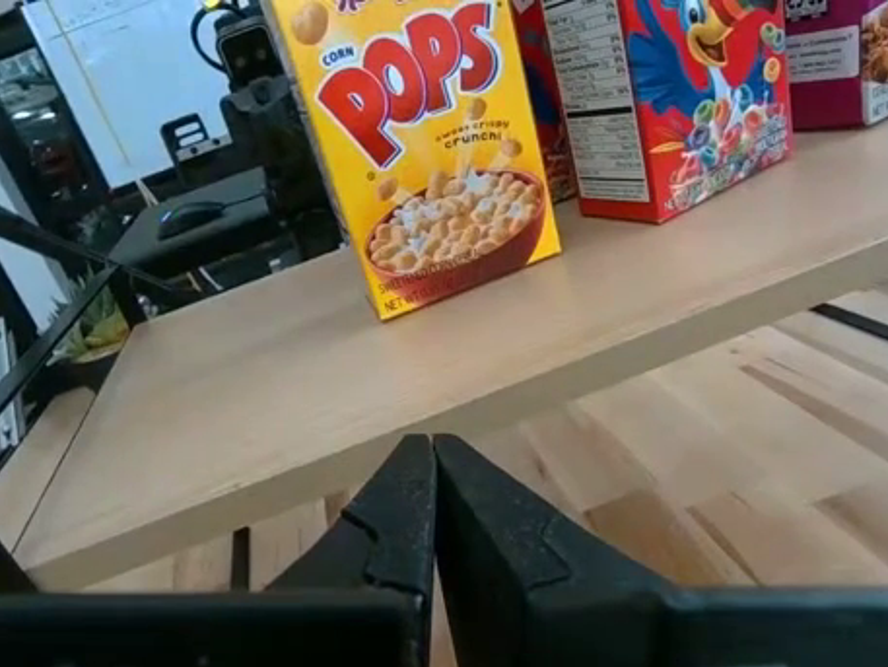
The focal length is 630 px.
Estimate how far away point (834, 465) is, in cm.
29.1
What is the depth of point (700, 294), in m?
0.174
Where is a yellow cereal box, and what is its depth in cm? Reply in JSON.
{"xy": [407, 69], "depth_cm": 19.8}
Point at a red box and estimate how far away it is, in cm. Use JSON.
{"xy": [669, 65], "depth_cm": 21.0}
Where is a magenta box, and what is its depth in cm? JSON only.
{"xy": [881, 51], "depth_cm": 23.3}
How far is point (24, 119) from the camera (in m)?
3.263
